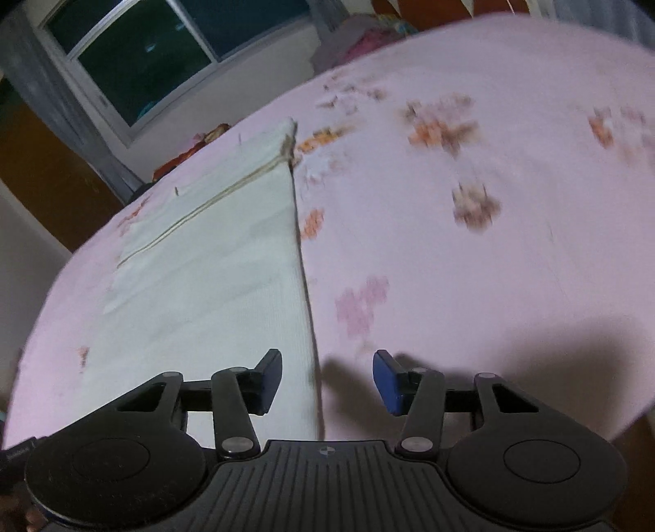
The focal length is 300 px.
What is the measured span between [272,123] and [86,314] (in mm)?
536

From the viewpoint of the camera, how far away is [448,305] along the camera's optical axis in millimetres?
183

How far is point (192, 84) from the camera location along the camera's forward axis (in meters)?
1.629

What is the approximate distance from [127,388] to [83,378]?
0.163 meters

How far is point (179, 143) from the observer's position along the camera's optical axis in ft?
6.100

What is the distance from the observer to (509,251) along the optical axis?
0.182 metres

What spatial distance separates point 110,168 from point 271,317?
2.287 metres

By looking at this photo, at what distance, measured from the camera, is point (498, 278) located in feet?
0.575

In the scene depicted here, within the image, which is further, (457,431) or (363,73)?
(363,73)

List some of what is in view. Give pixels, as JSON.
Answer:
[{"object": "dark window", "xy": [151, 53]}]

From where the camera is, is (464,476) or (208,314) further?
(208,314)

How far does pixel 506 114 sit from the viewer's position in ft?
0.876

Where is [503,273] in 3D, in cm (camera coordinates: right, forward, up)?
(11.4, 17.5, 0.6)

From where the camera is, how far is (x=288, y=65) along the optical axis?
5.496 ft

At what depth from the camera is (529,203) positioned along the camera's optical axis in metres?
0.194

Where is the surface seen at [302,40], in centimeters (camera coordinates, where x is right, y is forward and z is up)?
(-16.8, 156.6, 163.3)

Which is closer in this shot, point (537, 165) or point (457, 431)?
point (457, 431)

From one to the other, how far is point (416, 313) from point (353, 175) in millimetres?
185
